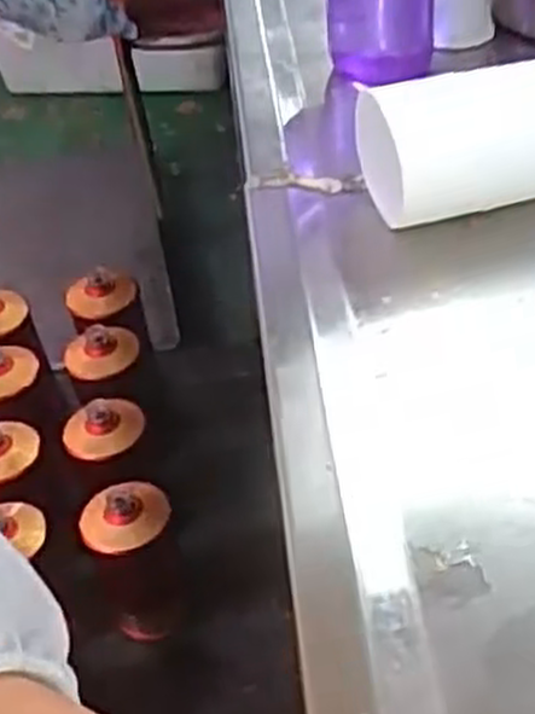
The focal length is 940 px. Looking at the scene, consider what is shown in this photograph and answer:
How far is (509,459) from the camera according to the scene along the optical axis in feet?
2.107

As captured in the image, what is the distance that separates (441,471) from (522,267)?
0.172 m

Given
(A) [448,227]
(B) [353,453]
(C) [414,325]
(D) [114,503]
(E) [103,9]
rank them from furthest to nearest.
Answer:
(E) [103,9] → (D) [114,503] → (B) [353,453] → (C) [414,325] → (A) [448,227]

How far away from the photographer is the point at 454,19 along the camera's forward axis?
0.659m

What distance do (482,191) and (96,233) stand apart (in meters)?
1.037

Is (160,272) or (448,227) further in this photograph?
(160,272)

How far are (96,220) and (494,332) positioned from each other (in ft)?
3.241

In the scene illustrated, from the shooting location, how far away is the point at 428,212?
1.683 feet

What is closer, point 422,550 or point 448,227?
point 448,227

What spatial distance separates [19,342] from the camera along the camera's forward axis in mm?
1156

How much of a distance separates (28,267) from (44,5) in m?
0.382

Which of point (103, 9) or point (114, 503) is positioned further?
point (103, 9)

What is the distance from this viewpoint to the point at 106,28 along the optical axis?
1.377 metres

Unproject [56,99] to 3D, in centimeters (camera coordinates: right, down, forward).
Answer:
(-47.0, -57.7, 228.1)

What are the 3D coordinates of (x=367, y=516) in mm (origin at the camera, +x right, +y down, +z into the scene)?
(73, 117, 677)

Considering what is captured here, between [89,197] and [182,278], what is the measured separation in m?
0.401

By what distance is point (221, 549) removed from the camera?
1059 millimetres

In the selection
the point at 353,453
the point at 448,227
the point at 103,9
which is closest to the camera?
the point at 448,227

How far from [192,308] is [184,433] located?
667mm

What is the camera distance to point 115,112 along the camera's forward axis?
6.946ft

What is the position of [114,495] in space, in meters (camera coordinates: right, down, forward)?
(-0.148, 0.138, 0.943)

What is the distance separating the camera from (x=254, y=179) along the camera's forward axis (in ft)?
1.817

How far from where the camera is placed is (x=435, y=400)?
627mm
